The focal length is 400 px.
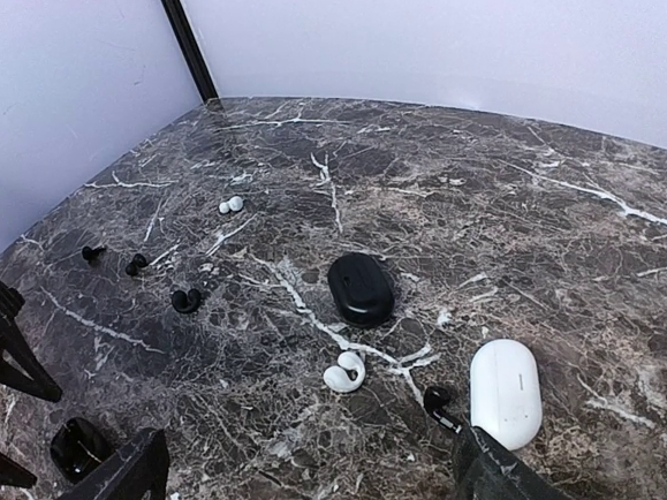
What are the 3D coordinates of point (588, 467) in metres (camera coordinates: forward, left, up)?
(0.161, -0.139, -0.115)

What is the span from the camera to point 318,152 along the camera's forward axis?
0.48m

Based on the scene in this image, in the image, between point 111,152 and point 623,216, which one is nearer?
point 623,216

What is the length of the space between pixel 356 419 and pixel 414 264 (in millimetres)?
133

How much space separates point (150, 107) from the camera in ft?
2.54

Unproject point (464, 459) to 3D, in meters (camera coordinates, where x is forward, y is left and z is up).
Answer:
(0.090, -0.035, -0.055)

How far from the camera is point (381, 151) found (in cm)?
44.9

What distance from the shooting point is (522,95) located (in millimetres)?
451

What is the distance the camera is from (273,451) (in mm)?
215

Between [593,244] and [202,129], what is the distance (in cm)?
64.4

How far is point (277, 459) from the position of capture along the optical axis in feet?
0.69

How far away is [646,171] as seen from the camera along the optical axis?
0.32 metres

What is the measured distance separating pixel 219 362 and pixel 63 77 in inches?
27.27

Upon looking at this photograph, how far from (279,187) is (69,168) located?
52.9 centimetres

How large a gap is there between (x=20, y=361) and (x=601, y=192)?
20.13 inches

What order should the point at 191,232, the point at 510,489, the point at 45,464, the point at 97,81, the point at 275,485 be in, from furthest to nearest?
the point at 97,81 → the point at 191,232 → the point at 45,464 → the point at 275,485 → the point at 510,489

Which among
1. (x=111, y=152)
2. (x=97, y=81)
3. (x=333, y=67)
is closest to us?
(x=333, y=67)

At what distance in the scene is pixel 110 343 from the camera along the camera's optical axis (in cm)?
31.5

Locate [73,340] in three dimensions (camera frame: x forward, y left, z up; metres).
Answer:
(0.329, 0.260, -0.091)

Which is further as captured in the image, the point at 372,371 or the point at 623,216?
the point at 623,216

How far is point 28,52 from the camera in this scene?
52.3 cm

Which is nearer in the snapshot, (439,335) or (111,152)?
(439,335)

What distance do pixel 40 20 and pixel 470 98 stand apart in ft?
2.56
